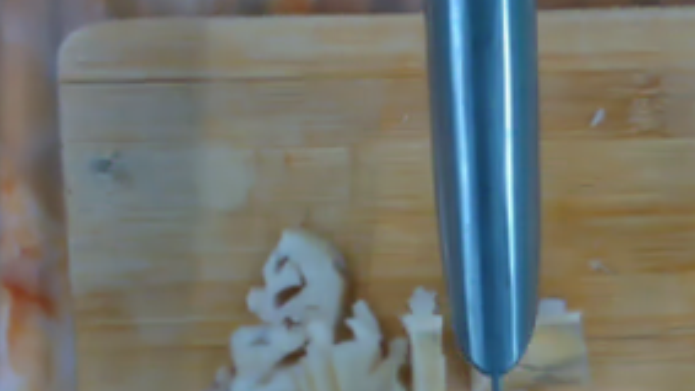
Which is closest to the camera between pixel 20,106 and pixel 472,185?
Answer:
Pixel 472,185.
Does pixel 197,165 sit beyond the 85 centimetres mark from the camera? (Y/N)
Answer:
N.
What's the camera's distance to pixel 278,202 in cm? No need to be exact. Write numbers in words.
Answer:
Thirty-four centimetres.
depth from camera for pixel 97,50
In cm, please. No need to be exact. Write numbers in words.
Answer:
Thirty-four centimetres.
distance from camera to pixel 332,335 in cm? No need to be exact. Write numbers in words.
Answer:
Thirty-three centimetres.
